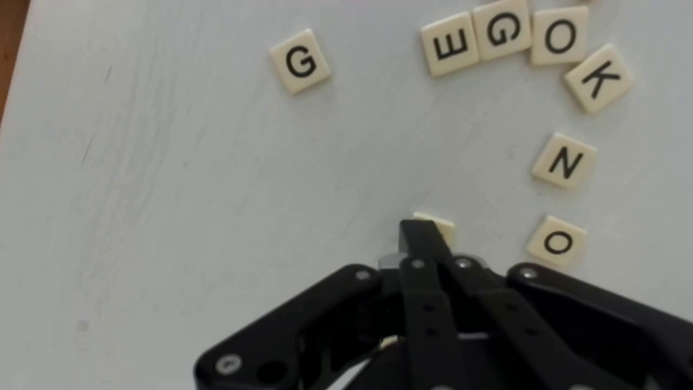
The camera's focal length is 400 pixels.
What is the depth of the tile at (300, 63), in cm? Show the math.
Real span ~ 1.9 cm
Opposite edges: (289, 39), (310, 85)
Apparent span = sqrt((310 - 289)**2 + (85 - 39)**2) = 51 px
Distance = focal length * real span / apparent span = 400 * 1.9 / 51 = 14.9 cm
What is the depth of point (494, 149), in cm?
16.3
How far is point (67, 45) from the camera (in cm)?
16.1
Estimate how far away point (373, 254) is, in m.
0.184
